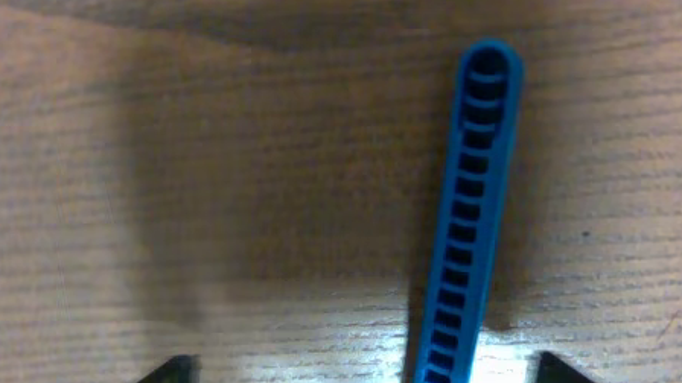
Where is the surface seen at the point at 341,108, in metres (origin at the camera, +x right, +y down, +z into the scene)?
(0.000, -0.016, 0.099)

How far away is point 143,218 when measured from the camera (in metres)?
0.106

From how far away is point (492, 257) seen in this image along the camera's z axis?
0.316 ft

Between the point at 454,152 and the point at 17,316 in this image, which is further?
the point at 17,316

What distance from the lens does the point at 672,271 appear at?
4.01 inches

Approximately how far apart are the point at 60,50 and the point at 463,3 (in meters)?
0.080

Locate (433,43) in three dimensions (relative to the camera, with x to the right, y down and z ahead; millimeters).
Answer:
(18, -29, 96)

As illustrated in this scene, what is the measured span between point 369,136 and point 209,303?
2.00 inches

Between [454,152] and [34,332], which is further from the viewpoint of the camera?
[34,332]

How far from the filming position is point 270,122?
0.330ft

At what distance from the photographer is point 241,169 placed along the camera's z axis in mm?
103

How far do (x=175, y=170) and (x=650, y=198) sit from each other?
0.322ft

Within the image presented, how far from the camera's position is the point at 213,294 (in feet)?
0.356

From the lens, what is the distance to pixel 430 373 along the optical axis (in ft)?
0.336

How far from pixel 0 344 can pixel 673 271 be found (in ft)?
0.494

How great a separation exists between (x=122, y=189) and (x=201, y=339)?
0.037 metres

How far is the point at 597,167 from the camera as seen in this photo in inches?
3.88

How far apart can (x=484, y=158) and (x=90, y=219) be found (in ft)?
0.271

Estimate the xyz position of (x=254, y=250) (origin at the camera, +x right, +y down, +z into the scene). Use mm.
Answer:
(-18, 13, 106)

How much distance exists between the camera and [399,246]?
0.104m
